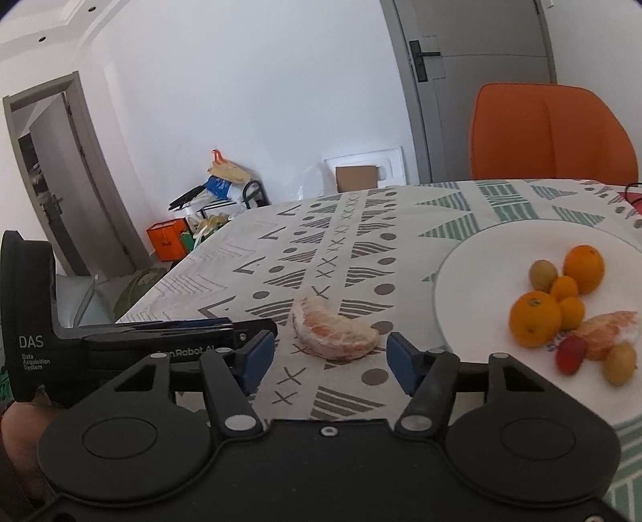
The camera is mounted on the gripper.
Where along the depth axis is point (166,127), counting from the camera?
1.82m, roughly.
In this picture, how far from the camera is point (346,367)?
0.21m or so.
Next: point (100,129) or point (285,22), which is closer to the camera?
Point (285,22) is in front.
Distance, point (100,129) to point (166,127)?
My estimate is 0.76m.
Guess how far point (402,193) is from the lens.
0.45m from the camera.
